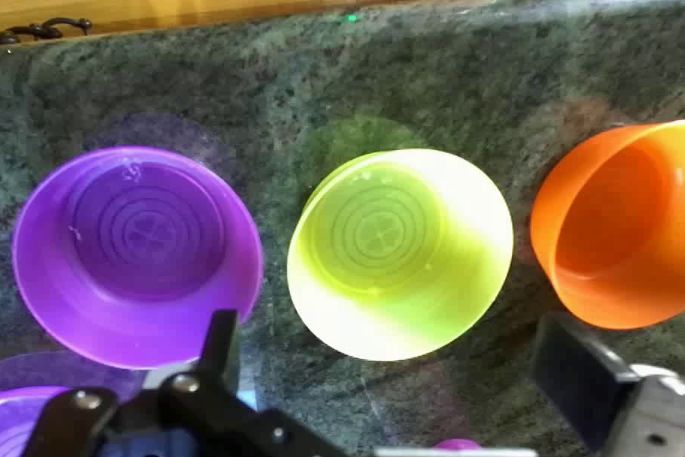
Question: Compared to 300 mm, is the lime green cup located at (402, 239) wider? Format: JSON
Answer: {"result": false}

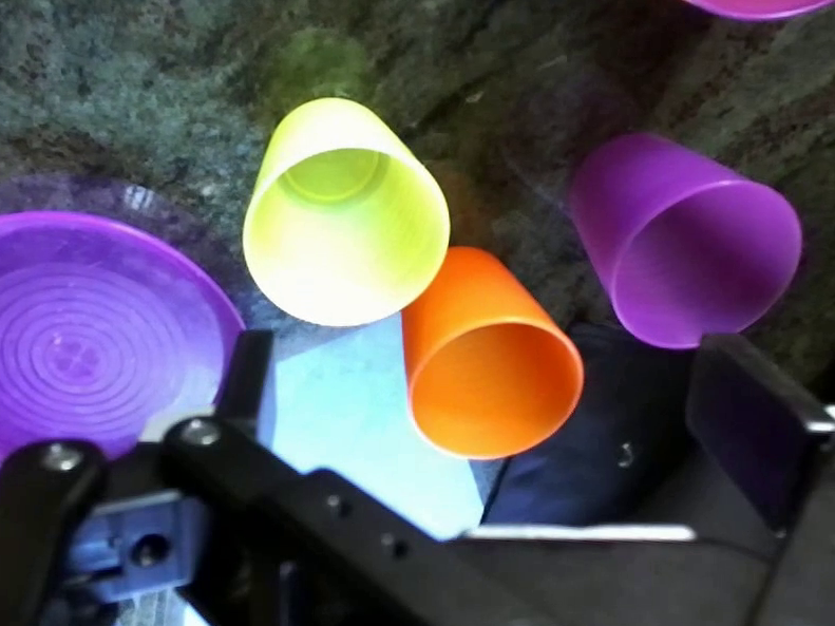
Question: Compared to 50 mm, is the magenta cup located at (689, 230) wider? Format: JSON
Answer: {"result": true}

